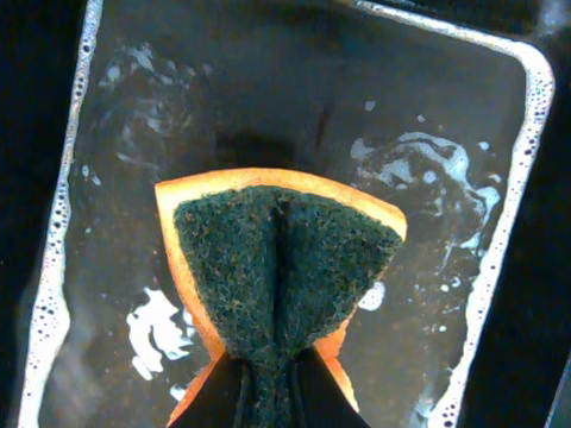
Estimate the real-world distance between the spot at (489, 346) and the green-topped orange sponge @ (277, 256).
about 11.6cm

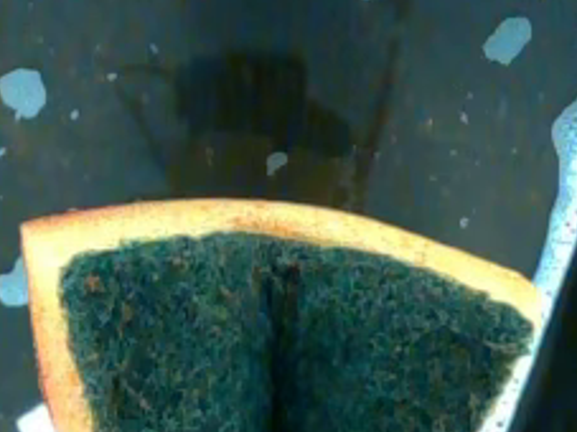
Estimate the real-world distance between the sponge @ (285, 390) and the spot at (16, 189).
about 11.7cm

